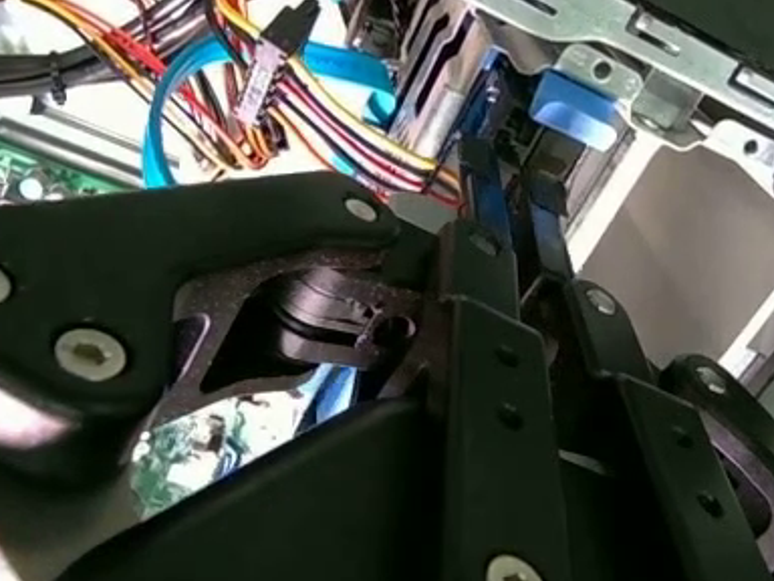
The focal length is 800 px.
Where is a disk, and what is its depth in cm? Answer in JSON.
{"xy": [571, 105], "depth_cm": 15.2}
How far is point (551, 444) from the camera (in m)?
0.08
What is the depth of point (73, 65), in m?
0.24
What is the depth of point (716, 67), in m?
0.14
